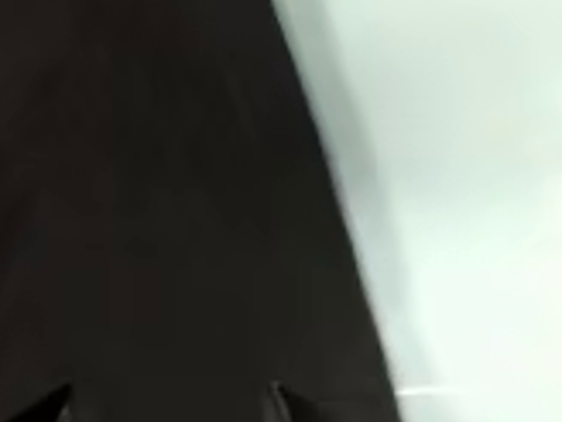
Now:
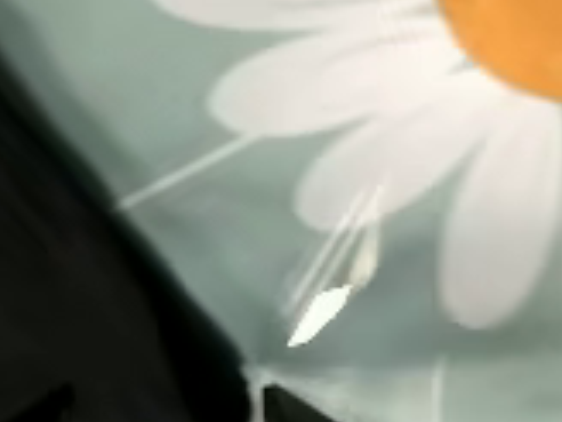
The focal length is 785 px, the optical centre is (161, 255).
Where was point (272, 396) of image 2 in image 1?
on the gripper
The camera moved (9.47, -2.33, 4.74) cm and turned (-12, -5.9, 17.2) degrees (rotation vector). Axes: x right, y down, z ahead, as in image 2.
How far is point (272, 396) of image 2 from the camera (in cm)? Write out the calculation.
Same point in image 1: it moves with the camera, so can't triangulate
Depth ≈ 18.6 cm
